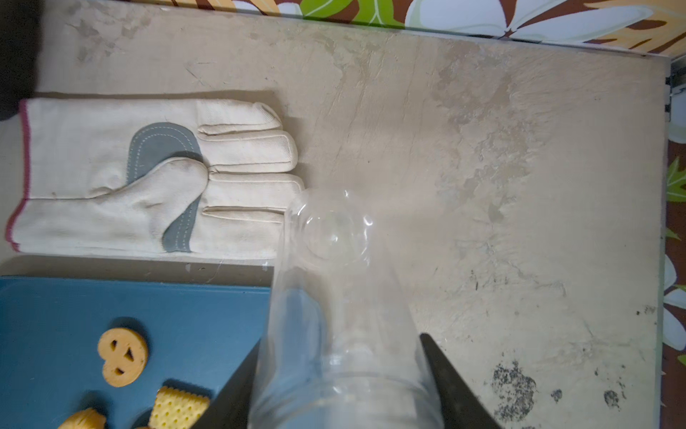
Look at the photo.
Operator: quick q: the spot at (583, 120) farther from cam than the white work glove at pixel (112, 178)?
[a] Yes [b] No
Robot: [a] Yes
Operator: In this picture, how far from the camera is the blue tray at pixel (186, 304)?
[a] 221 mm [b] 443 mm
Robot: [a] 221 mm
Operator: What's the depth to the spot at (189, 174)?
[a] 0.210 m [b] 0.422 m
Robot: [a] 0.210 m
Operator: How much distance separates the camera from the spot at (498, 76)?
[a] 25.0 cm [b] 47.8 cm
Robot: [a] 25.0 cm
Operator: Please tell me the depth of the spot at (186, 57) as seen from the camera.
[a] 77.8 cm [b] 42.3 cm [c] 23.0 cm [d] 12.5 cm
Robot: [c] 23.0 cm
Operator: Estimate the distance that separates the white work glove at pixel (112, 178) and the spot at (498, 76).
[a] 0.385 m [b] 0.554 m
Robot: [a] 0.385 m
